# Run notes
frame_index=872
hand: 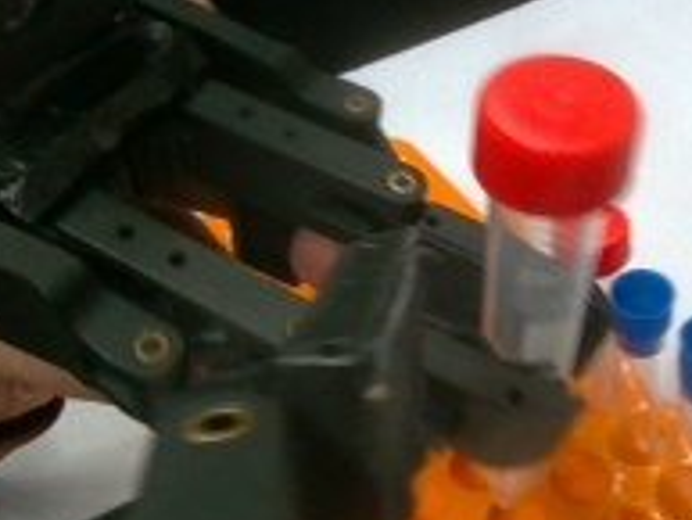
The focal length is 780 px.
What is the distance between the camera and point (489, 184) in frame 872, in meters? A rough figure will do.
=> 0.10 m
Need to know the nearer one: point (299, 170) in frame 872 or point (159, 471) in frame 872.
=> point (159, 471) in frame 872
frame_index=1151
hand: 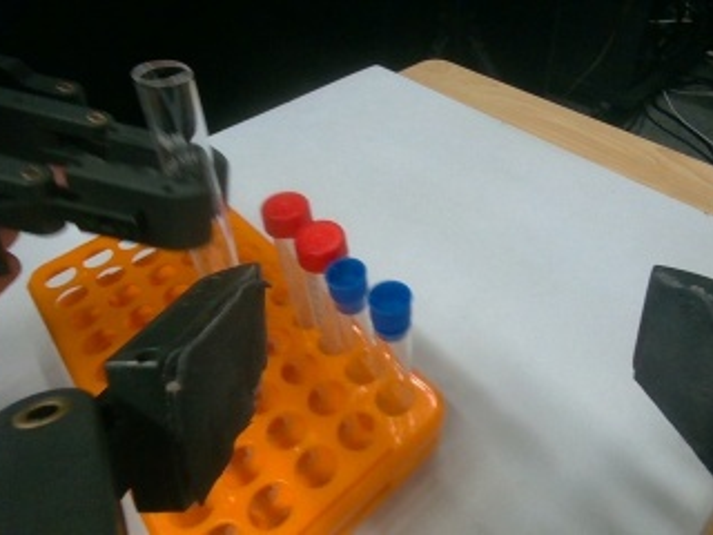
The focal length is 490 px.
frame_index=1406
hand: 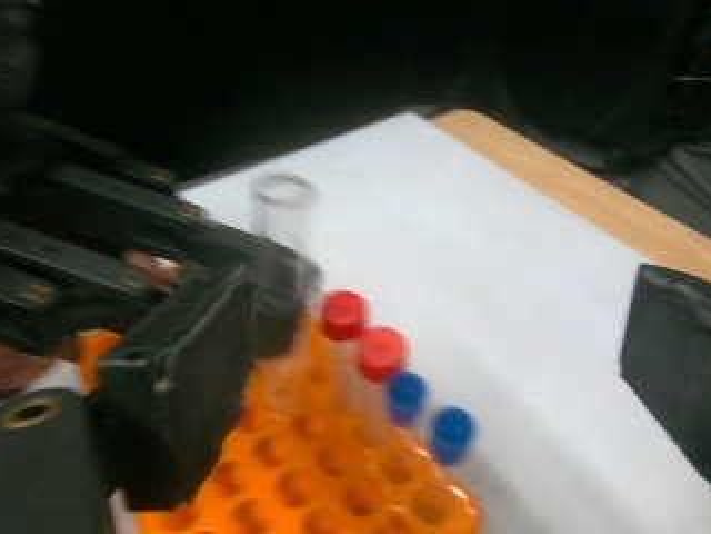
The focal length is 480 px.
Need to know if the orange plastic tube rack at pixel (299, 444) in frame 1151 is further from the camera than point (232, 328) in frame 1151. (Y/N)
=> Y
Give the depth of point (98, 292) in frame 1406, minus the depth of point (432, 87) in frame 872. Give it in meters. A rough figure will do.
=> -0.35 m
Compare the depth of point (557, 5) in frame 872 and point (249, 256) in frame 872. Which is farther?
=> point (557, 5) in frame 872
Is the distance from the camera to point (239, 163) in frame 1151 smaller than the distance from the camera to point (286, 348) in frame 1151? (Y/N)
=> N
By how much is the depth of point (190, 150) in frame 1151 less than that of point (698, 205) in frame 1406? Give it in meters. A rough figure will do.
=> 1.28 m
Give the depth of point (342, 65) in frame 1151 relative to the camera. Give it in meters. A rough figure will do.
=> 1.34 m
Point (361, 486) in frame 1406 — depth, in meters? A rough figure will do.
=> 0.22 m
